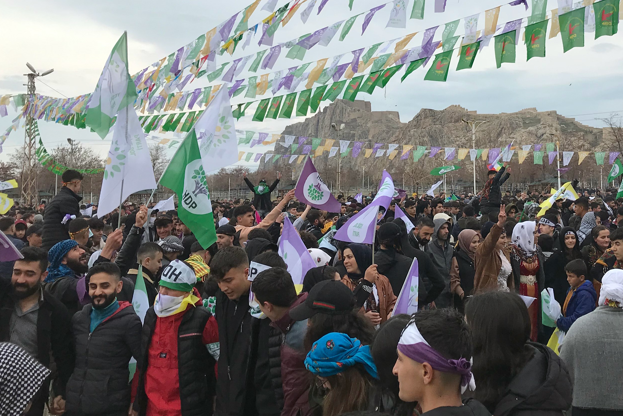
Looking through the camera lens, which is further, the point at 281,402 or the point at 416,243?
the point at 416,243

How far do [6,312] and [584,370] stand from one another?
13.6 ft

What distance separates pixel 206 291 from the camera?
528 cm

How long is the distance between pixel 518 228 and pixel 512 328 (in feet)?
14.4

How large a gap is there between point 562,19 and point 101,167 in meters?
42.5

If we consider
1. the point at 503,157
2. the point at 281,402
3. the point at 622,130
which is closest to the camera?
the point at 281,402

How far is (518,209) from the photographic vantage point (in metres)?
15.5

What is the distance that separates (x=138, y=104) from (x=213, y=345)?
12.4 metres

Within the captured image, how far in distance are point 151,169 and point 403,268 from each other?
2.74 meters

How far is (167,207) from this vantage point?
10.4 meters

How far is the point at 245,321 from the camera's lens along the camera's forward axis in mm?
3852

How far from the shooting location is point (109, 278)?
4.30 m

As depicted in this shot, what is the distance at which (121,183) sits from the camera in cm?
527

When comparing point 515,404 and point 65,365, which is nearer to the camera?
point 515,404

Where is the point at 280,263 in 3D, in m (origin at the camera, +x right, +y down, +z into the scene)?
(-0.25, 0.44, 4.46)

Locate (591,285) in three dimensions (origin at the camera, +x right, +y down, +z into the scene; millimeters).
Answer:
(2721, 756, 5415)

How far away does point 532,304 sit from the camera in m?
6.26

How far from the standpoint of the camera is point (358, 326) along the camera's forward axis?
10.1ft

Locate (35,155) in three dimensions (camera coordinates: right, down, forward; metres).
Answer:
(-13.26, -2.51, 27.57)

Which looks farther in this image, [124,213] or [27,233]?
[124,213]

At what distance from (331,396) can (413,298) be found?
2.15 m

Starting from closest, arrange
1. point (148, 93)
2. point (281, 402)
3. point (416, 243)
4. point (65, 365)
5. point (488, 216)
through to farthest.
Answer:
point (281, 402) < point (65, 365) < point (416, 243) < point (488, 216) < point (148, 93)

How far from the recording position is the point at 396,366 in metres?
2.21
